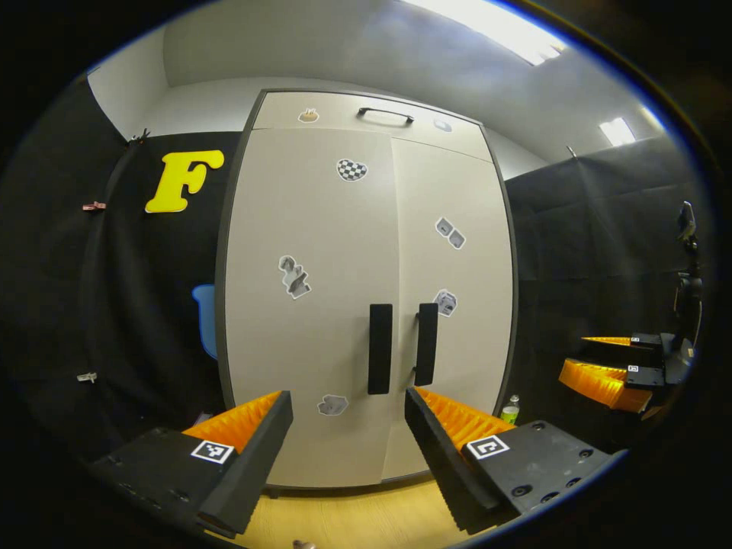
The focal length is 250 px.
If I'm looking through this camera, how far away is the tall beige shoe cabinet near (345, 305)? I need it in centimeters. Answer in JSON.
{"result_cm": 32.9}
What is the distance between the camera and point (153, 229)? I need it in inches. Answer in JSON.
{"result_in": 23.9}
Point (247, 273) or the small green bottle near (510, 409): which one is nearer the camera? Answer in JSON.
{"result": "point (247, 273)"}
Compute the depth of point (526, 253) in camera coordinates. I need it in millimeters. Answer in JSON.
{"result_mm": 1096}
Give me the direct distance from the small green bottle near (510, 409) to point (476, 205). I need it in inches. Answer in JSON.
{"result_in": 29.9}
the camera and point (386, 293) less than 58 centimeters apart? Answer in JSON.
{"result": true}
